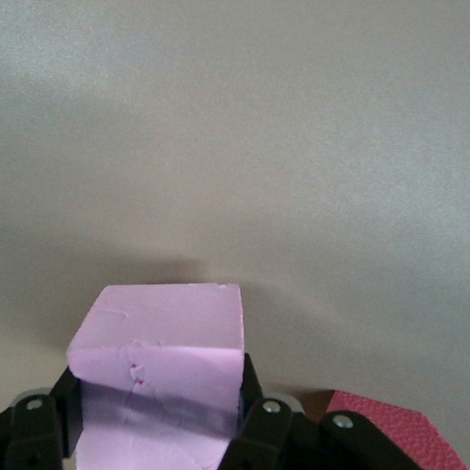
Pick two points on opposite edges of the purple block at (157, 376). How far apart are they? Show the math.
Actual size ≈ 5.8 cm
Endpoints: (76, 376), (241, 376)
Size in pixels = 241 - 76 = 165 px
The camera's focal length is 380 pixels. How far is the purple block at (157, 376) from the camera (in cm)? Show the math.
Depth = focal length × actual size / size in pixels = 380 × 5.8 / 165 = 13.4 cm
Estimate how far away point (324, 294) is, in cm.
21.5
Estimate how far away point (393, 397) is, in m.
0.228
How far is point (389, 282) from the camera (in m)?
0.212
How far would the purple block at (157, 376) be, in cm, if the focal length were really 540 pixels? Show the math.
Depth = focal length × actual size / size in pixels = 540 × 5.8 / 165 = 19.0 cm
